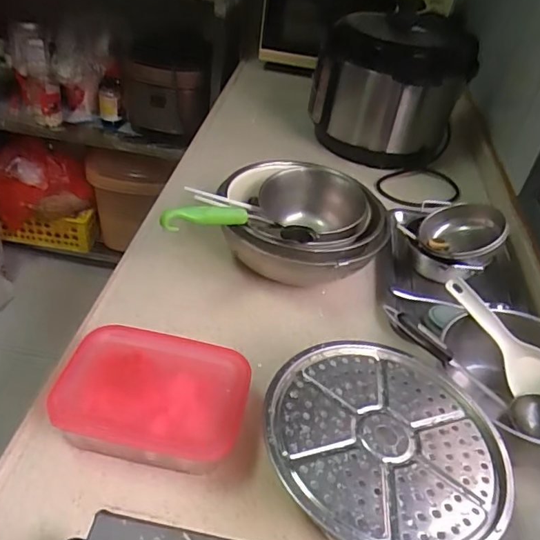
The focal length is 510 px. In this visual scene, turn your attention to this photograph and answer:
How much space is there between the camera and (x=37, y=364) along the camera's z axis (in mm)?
1505

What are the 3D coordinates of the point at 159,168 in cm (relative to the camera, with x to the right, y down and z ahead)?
(-31.6, -29.1, 144.9)

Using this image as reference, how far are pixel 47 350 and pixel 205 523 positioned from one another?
1.249 metres

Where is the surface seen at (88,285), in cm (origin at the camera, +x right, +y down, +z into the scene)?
(-60.8, 5.0, 169.8)

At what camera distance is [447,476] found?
0.417 m

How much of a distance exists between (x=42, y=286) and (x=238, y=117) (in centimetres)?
97.0

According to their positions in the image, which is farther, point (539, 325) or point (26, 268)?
point (26, 268)

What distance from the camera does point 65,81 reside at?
1.301m

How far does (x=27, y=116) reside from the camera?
1.386 meters

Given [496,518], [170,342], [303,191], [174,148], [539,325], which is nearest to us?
[496,518]

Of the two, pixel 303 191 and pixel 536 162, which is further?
pixel 536 162

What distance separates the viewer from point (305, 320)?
65.6 cm

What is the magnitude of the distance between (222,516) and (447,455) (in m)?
0.205

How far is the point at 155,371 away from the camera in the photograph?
1.689 feet

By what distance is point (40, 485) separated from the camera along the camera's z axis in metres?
0.456

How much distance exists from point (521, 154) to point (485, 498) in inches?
27.63

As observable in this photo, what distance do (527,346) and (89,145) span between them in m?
1.202

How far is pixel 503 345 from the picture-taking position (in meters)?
0.606

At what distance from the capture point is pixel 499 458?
1.438 ft

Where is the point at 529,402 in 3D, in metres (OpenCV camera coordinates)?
(0.292, 0.149, 0.578)

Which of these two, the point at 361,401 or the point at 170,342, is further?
the point at 170,342

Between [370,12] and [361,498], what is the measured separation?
34.66 inches

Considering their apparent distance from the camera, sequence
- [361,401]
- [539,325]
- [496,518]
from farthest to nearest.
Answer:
[539,325] → [361,401] → [496,518]
